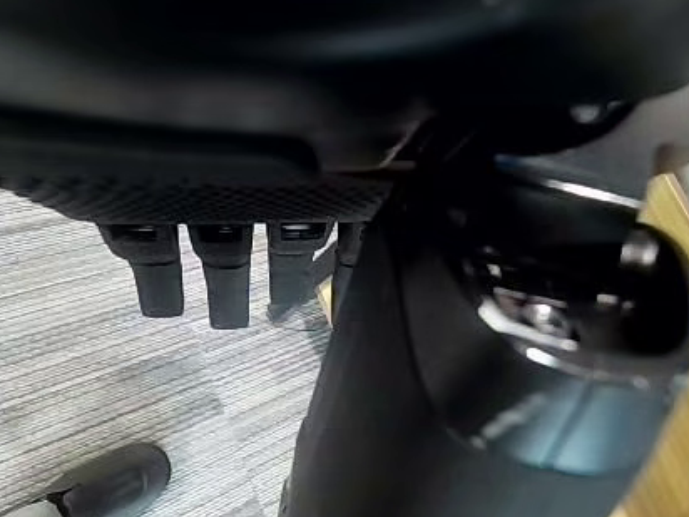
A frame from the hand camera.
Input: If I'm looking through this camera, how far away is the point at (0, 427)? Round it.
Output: 48 cm
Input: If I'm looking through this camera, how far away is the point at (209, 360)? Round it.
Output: 58 cm
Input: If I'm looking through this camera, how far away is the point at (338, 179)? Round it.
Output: 7 cm
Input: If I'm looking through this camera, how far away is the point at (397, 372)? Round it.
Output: 5 cm
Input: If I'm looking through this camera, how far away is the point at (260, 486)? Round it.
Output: 58 cm
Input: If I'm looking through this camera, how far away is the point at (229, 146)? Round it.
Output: 6 cm
